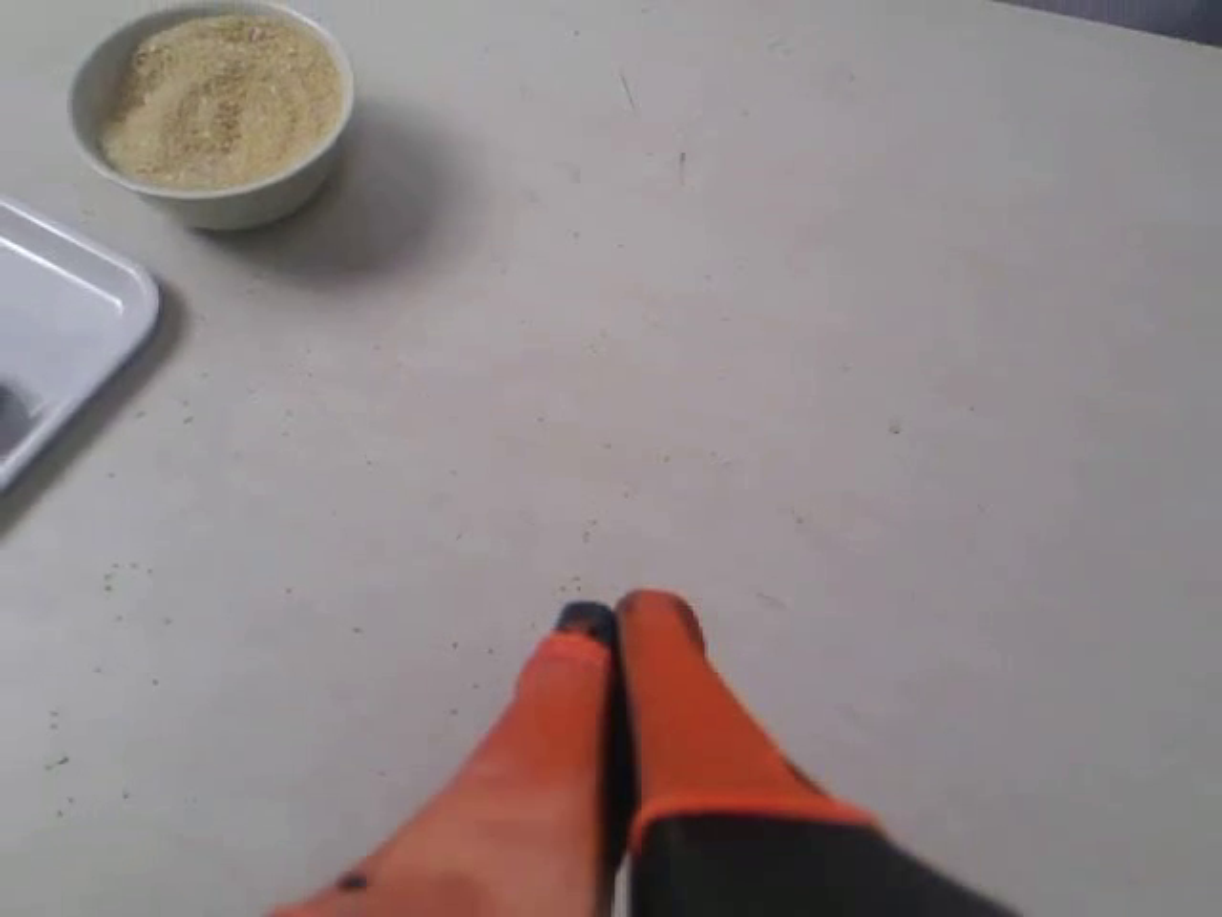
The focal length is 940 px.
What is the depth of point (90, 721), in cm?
34.8
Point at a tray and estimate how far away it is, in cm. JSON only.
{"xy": [79, 306], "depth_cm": 42.8}
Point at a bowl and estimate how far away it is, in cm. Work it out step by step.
Location: (252, 205)
Edges: (71, 116), (350, 116)
Span in the image = 350 - 71 = 279 px
Actual span ≈ 12.0 cm
Depth = focal length * actual span / span in the image = 940 * 12.0 / 279 = 40.4 cm
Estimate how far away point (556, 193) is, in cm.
48.3
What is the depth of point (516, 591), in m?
0.381
